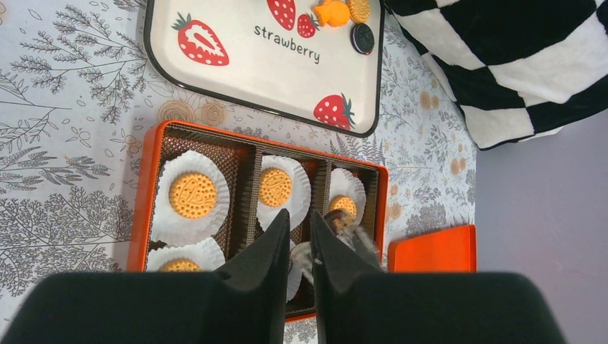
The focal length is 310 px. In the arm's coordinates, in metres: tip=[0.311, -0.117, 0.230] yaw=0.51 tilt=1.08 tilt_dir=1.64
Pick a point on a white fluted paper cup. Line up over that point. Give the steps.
White fluted paper cup: pixel (180, 231)
Where the gripper would land: (174, 201)
Gap right in the picture: about 0.007 m
Gap up in the picture: about -0.030 m
Picture right, in the arm's axes = (cos(yaw), sin(yaw)) = (cos(0.51), sin(0.51)) = (0.873, 0.488)
Picture up, in the arm's axes = (-sin(yaw), cos(yaw)) = (-0.488, 0.873)
Move = gap right * picture right + gap up * picture up = 0.007 * (0.873, 0.488) + (-0.030) * (-0.488, 0.873) = (0.021, -0.023) m
New position = tip + move = (0.311, -0.117) + (0.021, -0.023) = (0.332, -0.140) m
Distance to move = sqrt(0.021^2 + (-0.023)^2) = 0.031 m
Already lined up (within 0.02 m)? 0.031 >= 0.02, so no
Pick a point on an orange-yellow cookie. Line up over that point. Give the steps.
Orange-yellow cookie: pixel (193, 193)
Where the gripper would land: (174, 201)
Gap right in the picture: about 0.018 m
Gap up in the picture: about 0.008 m
Picture right, in the arm's axes = (cos(yaw), sin(yaw)) = (cos(0.51), sin(0.51)) = (0.873, 0.488)
Picture up, in the arm's axes = (-sin(yaw), cos(yaw)) = (-0.488, 0.873)
Move = gap right * picture right + gap up * picture up = 0.018 * (0.873, 0.488) + 0.008 * (-0.488, 0.873) = (0.012, 0.016) m
New position = tip + move = (0.311, -0.117) + (0.012, 0.016) = (0.323, -0.101) m
Distance to move = sqrt(0.012^2 + 0.016^2) = 0.02000 m
Already lined up (within 0.02 m)? 0.02000 >= 0.02, so no
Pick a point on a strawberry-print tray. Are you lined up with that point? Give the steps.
Strawberry-print tray: pixel (247, 51)
Where the gripper would land: (174, 201)
Gap right in the picture: about 0.082 m
Gap up in the picture: about 0.182 m
Picture right, in the arm's axes = (cos(yaw), sin(yaw)) = (cos(0.51), sin(0.51)) = (0.873, 0.488)
Picture up, in the arm's axes = (-sin(yaw), cos(yaw)) = (-0.488, 0.873)
Move = gap right * picture right + gap up * picture up = 0.082 * (0.873, 0.488) + 0.182 * (-0.488, 0.873) = (-0.017, 0.199) m
New position = tip + move = (0.311, -0.117) + (-0.017, 0.199) = (0.294, 0.082) m
Distance to move = sqrt((-0.017)^2 + 0.199^2) = 0.200 m
Lined up (within 0.02 m)? 0.200 >= 0.02, so no
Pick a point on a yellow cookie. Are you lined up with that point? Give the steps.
Yellow cookie: pixel (343, 202)
Where the gripper would land: (174, 201)
Gap right in the picture: about 0.237 m
Gap up in the picture: about -0.005 m
Picture right, in the arm's axes = (cos(yaw), sin(yaw)) = (cos(0.51), sin(0.51)) = (0.873, 0.488)
Picture up, in the arm's axes = (-sin(yaw), cos(yaw)) = (-0.488, 0.873)
Move = gap right * picture right + gap up * picture up = 0.237 * (0.873, 0.488) + (-0.005) * (-0.488, 0.873) = (0.209, 0.111) m
New position = tip + move = (0.311, -0.117) + (0.209, 0.111) = (0.520, -0.006) m
Distance to move = sqrt(0.209^2 + 0.111^2) = 0.237 m
Lined up (within 0.02 m)? 0.237 >= 0.02, so no
